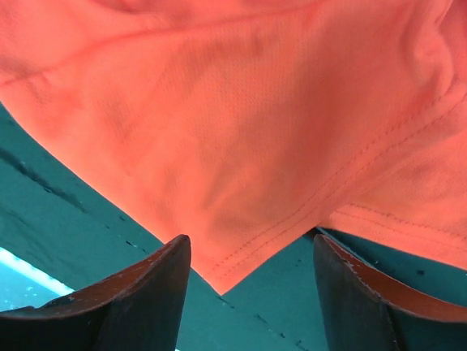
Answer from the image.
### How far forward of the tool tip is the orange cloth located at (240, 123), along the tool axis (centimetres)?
3.3

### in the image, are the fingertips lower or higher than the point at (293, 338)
higher

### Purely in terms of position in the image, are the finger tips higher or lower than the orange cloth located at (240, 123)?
lower

